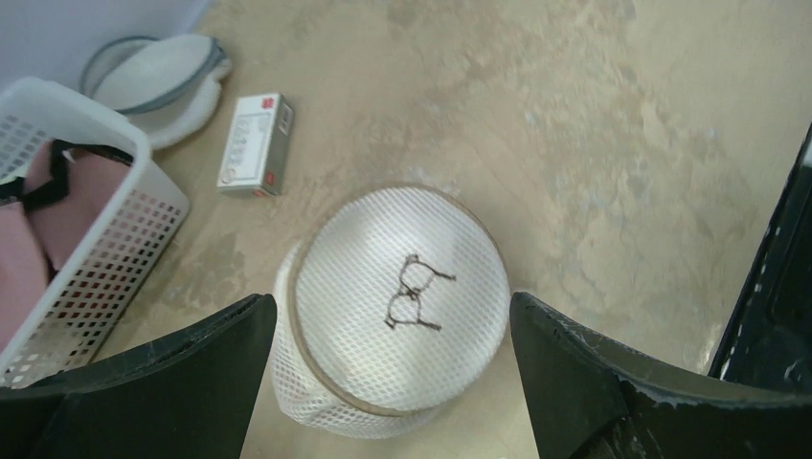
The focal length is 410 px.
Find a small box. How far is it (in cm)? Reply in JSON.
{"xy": [255, 157], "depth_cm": 42.3}
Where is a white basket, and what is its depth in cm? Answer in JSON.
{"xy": [46, 112], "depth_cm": 47.1}
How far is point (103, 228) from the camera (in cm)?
35.0
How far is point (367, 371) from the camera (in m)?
0.270
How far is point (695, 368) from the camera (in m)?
0.298
